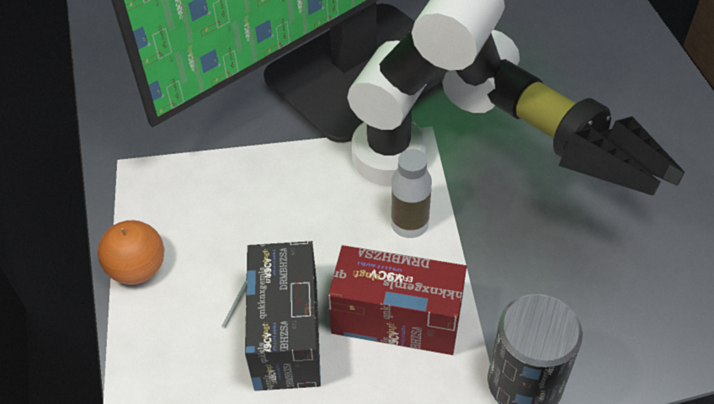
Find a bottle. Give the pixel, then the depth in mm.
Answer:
[411, 194], 916 mm

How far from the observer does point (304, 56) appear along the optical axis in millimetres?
1146

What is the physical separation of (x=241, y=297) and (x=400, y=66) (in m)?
0.294

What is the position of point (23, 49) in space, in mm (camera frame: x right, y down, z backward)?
(-866, -397, -2283)

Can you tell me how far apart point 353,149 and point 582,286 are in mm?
298

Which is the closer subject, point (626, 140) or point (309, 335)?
point (309, 335)

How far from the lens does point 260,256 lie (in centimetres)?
87.1

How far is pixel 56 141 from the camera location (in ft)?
6.825

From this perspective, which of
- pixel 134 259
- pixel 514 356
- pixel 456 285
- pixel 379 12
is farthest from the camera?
pixel 379 12

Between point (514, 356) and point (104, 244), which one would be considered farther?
point (104, 244)

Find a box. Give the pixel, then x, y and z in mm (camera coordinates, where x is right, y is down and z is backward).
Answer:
[282, 316], at (-70, 108, -828)

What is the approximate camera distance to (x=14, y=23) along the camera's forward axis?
234.5 centimetres

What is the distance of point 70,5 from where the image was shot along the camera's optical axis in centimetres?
123.8

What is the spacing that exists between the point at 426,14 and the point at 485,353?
1.119ft

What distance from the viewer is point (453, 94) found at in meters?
1.002

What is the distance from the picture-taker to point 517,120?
1.085 m

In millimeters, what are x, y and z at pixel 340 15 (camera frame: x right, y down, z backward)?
(-19, -219, -1034)

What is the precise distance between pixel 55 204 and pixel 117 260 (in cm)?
114.8

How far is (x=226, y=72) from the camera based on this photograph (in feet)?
3.164
